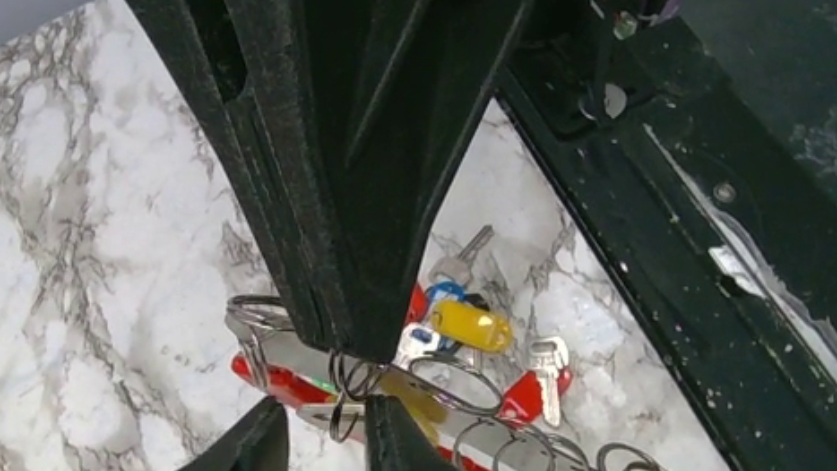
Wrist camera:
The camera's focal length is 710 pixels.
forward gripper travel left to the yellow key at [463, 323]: 18cm
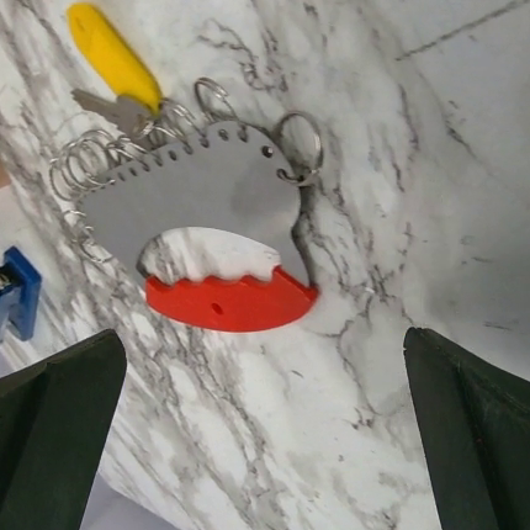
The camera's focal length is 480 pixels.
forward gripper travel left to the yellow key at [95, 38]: 10cm
